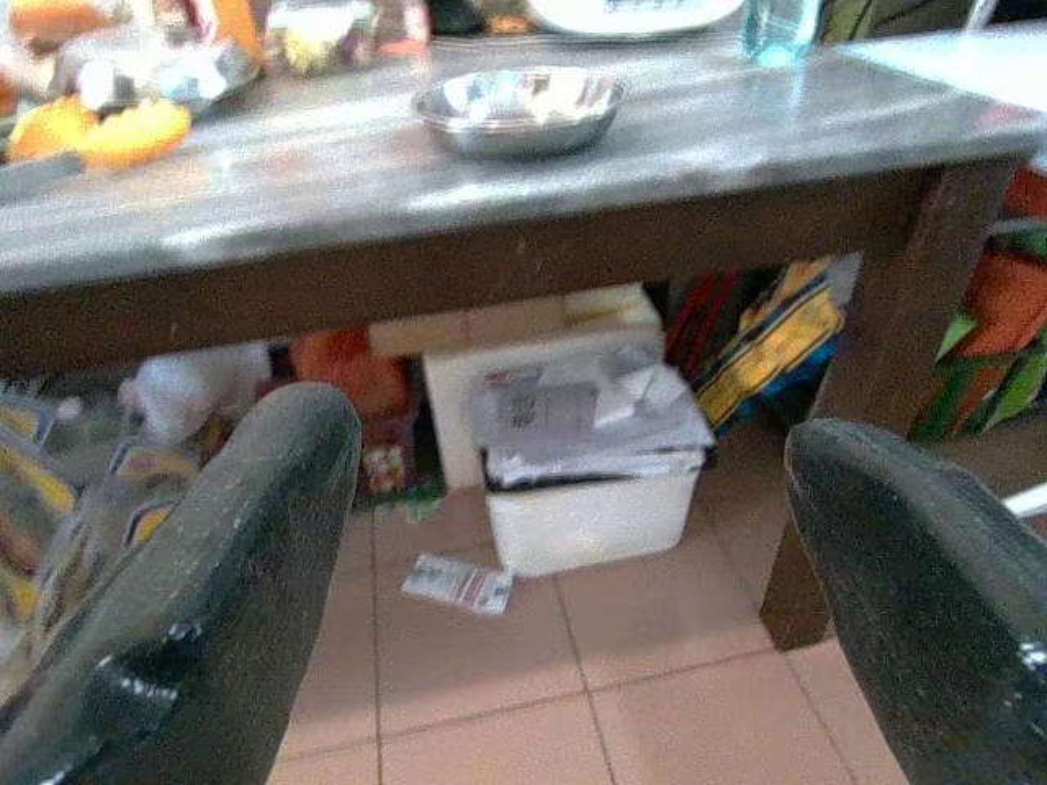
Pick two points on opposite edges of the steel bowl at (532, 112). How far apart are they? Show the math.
Physical span ~ 13.2 cm
Endpoints: (422, 120), (618, 106)
Apparent span = sqrt((618 - 422)**2 + (120 - 106)**2) = 196 px
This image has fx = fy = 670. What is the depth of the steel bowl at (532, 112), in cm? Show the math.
Distance from the camera = focal length * physical span / apparent span = 670 * 13.2 / 196 = 45.1 cm
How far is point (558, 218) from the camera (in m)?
0.430
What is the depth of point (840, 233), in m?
0.509
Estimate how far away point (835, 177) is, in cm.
45.5
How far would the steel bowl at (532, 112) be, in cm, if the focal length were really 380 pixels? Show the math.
Distance from the camera = focal length * physical span / apparent span = 380 * 13.2 / 196 = 25.6 cm
